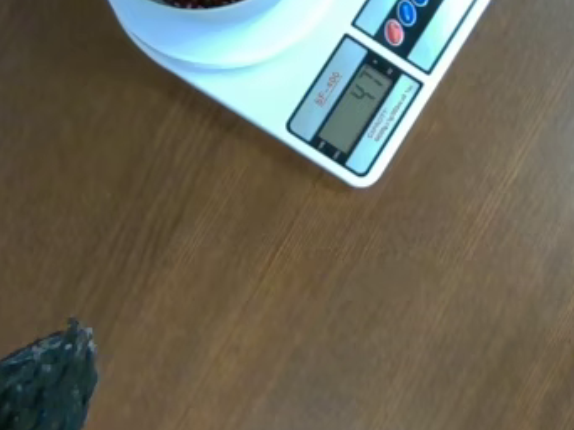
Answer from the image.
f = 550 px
If the gripper were to line up with the scale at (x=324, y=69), would it shift left or right? Answer: Left.
If we only count the gripper's forward direction, how far is the scale from the fingertips? Answer: 0.246 metres.
